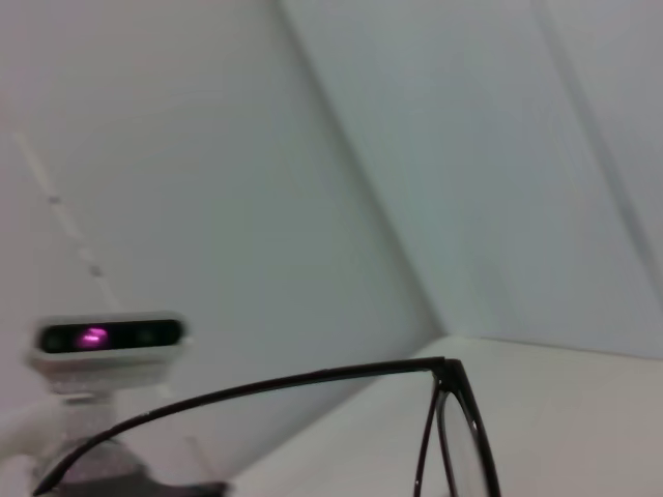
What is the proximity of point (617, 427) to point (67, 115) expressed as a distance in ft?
2.088

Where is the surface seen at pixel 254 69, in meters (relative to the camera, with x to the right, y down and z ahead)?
(-0.108, -0.232, 0.810)

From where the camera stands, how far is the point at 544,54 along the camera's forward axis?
0.514 meters

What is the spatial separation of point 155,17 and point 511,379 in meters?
0.591

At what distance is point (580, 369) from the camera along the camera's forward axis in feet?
2.081

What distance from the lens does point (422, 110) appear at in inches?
27.27

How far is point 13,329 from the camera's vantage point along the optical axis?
641mm

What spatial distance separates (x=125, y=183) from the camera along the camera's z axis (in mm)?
710

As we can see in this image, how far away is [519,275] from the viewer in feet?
2.272

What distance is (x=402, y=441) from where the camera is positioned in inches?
25.93

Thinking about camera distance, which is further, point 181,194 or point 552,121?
point 181,194

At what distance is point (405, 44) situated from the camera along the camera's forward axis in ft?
2.178

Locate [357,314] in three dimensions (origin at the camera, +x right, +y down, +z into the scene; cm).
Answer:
(2.5, 8.3, 81.3)

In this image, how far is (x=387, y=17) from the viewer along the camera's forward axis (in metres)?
0.665

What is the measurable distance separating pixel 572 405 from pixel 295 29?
0.579 m

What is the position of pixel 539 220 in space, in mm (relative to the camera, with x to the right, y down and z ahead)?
(195, -29, 614)

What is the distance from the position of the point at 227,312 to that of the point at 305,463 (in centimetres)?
19.4

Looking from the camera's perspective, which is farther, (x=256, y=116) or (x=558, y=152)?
(x=256, y=116)

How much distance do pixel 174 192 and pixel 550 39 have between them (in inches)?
16.97

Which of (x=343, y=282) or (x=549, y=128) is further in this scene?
(x=343, y=282)

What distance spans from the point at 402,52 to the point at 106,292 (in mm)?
409
